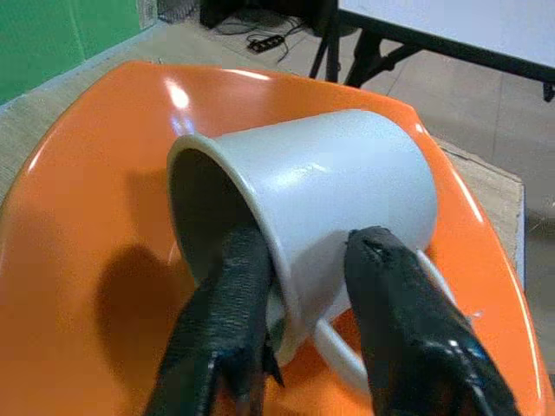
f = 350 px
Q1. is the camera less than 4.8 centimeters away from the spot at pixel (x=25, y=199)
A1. No

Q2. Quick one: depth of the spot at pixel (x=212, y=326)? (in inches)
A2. 2.4 inches

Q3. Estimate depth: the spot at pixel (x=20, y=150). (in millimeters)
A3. 206 millimeters

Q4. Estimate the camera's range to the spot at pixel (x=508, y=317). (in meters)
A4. 0.149 meters

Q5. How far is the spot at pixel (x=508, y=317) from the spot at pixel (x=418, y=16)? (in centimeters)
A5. 41.3 centimeters

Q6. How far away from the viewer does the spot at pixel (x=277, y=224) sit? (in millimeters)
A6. 90 millimeters

